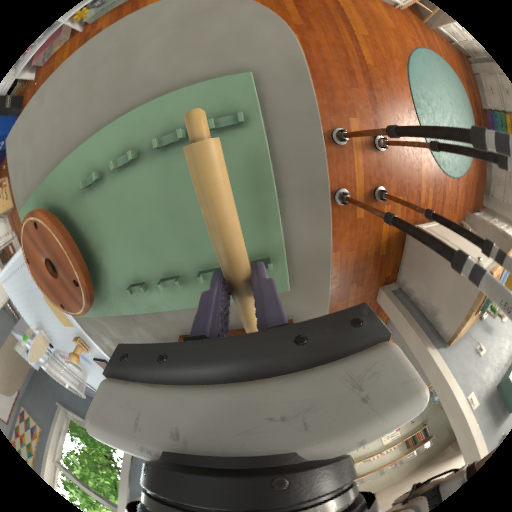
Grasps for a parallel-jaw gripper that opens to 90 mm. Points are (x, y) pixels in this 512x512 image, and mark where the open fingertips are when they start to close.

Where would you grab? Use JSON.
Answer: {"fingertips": [[132, 277], [143, 295]]}

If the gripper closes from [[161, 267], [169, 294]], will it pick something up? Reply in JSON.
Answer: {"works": true}

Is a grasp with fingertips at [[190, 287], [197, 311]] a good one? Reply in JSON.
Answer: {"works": false, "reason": "misses"}

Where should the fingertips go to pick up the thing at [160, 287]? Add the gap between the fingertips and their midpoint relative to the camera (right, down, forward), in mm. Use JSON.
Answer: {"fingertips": [[166, 270], [175, 290]], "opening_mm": 33, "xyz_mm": [-111, 33, 224]}

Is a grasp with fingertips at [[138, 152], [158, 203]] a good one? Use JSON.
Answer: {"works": false, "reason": "misses"}

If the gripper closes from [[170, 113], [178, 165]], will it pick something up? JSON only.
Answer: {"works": true}

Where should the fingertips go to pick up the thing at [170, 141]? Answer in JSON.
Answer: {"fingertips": [[167, 124], [173, 154]]}

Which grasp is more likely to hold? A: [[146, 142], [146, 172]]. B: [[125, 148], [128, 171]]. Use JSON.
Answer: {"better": "B", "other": "misses"}

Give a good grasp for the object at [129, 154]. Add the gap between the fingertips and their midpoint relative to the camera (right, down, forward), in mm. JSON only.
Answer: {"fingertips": [[122, 146], [128, 173]], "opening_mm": 33, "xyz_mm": [-141, -103, 147]}

